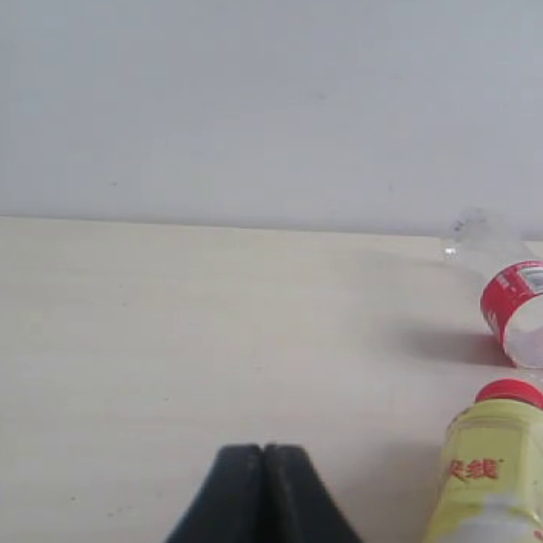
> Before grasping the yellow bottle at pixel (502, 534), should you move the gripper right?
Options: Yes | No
Yes
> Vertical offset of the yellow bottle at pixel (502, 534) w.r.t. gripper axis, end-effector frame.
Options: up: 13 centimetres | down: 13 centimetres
down: 13 centimetres
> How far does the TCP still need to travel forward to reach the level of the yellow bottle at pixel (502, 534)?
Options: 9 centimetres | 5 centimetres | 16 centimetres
16 centimetres
